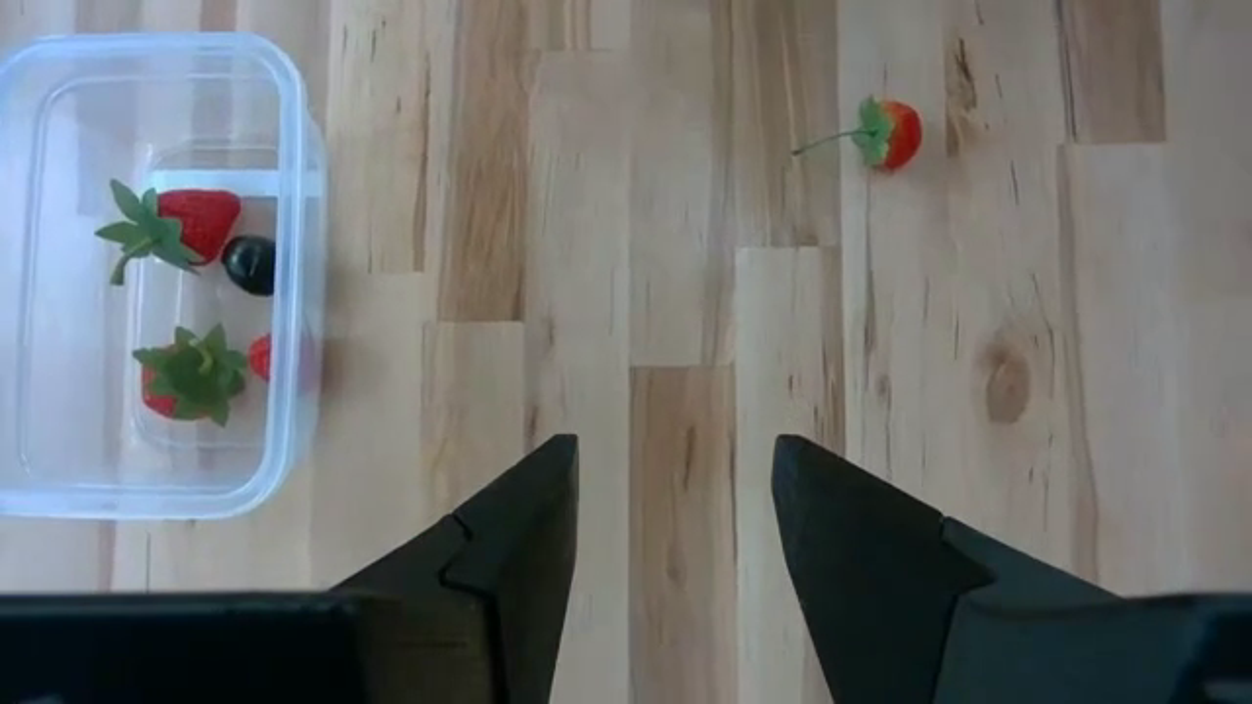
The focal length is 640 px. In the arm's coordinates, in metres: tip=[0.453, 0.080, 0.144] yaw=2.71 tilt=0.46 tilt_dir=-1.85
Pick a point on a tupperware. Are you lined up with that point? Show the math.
Tupperware: at (81, 450)
Where the gripper would land: (686, 441)
Offset right in the image ≈ -0.261 m
Offset up in the image ≈ -0.003 m
Image right, in the arm's axes = (cos(yaw), sin(yaw)) = (cos(2.71), sin(2.71)) = (-0.908, 0.418)
Image up, in the arm's axes = (-sin(yaw), cos(yaw)) = (-0.418, -0.908)
Move = offset right × image right + offset up × image up = -0.261 × (-0.908, 0.418) + (-0.003) × (-0.418, -0.908) = (0.238, -0.106) m
Goal = tip + move = (0.453, 0.080) + (0.238, -0.106) = (0.691, -0.026) m
Length of the move = √(0.238² + (-0.106)²) = 0.261 m
Lined up (within 0.02 m)? 0.261 ≥ 0.02, so no
